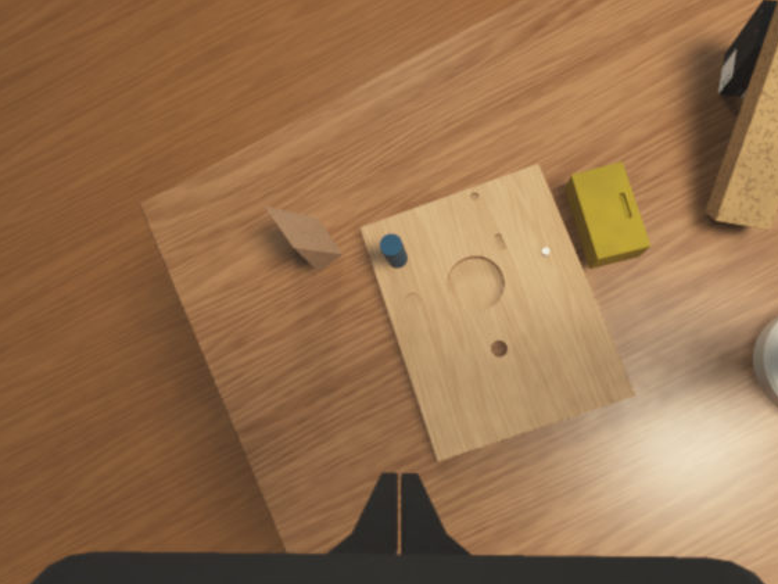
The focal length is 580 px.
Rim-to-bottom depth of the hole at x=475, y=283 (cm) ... 0.9
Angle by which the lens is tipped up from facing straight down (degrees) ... 14
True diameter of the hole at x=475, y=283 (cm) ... 4.9
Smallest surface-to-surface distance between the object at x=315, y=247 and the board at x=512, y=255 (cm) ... 2.3
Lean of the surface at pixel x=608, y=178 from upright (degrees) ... 90
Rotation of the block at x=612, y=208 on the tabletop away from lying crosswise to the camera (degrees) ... 77
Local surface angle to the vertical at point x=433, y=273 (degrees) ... 90
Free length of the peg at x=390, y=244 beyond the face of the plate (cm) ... 4.3
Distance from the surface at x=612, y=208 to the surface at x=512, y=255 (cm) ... 8.8
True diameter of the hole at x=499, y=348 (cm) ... 1.4
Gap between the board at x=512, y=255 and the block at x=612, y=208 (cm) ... 0.8
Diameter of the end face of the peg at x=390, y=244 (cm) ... 1.8
